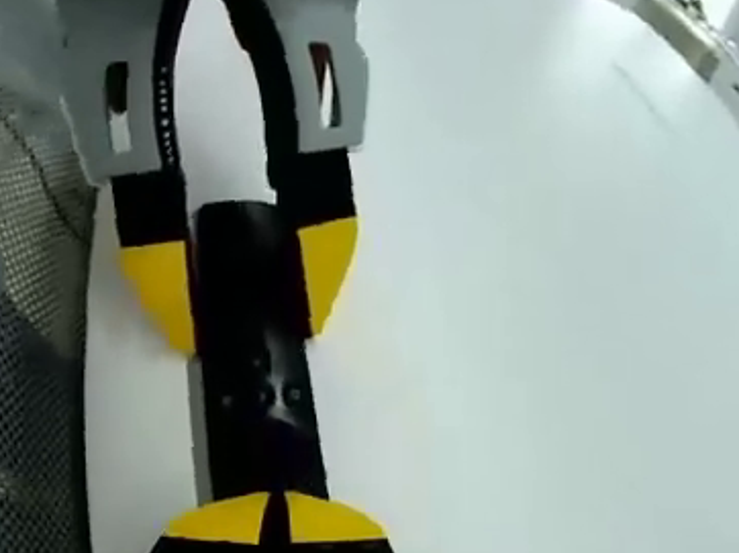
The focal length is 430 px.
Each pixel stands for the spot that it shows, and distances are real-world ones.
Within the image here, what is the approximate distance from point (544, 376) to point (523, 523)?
0.07 meters

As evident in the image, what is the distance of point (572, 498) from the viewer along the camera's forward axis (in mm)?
161

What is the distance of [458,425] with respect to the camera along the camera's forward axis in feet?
0.54

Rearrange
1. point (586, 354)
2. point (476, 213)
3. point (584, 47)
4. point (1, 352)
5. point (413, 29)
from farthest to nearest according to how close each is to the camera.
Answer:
point (584, 47) → point (413, 29) → point (476, 213) → point (586, 354) → point (1, 352)

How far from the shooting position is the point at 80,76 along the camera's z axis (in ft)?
0.30

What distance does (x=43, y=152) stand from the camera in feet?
0.60

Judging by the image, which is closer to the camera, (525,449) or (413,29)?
(525,449)

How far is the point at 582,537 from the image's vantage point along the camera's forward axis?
0.15 m

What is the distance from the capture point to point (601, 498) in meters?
0.16

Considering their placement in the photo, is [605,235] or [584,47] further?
[584,47]

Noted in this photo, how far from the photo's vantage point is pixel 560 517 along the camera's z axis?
15.5 cm

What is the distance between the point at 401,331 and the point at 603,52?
1.838 feet

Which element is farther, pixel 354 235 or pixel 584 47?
pixel 584 47

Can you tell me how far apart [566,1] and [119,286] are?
2.702 feet

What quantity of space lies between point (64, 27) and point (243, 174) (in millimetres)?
123

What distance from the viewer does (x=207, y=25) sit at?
275 mm

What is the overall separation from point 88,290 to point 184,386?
6.0cm

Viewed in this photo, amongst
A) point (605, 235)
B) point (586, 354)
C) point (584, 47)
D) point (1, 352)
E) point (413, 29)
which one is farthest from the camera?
point (584, 47)

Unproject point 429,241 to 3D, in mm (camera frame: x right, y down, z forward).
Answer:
(30, -17, 209)

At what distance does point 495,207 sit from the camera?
0.23 meters

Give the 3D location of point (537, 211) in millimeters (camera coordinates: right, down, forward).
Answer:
(103, -38, 244)

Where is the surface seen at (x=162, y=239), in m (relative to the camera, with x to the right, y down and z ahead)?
(-0.063, -0.012, 0.121)

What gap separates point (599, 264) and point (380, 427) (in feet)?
0.56
